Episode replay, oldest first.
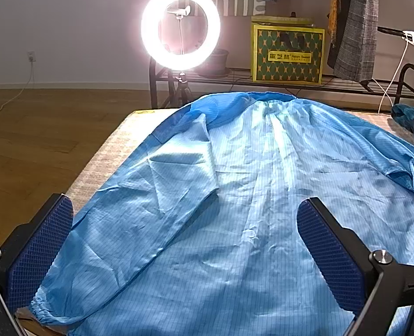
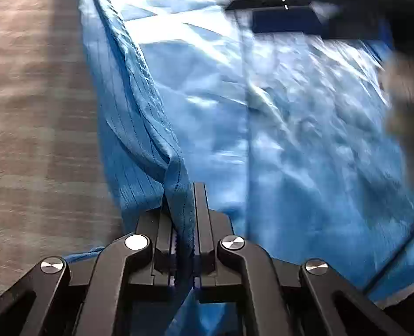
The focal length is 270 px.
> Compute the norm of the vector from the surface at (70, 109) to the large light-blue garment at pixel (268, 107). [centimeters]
17.5
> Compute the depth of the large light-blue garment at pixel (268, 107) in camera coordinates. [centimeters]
24.6
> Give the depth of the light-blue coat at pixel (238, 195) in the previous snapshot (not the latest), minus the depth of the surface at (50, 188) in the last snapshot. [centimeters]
30.1
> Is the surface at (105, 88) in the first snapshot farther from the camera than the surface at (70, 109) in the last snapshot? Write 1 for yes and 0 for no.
1
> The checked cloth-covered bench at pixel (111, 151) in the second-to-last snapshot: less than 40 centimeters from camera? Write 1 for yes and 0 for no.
0
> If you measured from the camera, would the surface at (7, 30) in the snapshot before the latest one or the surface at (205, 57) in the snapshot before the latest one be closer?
surface at (205, 57) in the snapshot before the latest one
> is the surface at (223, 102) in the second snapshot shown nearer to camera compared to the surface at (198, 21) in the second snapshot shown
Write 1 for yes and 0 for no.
1
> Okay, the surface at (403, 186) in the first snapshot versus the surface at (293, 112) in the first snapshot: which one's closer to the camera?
surface at (403, 186) in the first snapshot
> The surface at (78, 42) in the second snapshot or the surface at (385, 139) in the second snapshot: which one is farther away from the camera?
surface at (385, 139) in the second snapshot
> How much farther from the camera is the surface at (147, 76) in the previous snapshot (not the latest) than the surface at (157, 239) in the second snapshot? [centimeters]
165.3
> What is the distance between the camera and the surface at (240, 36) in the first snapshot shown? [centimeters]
125.3
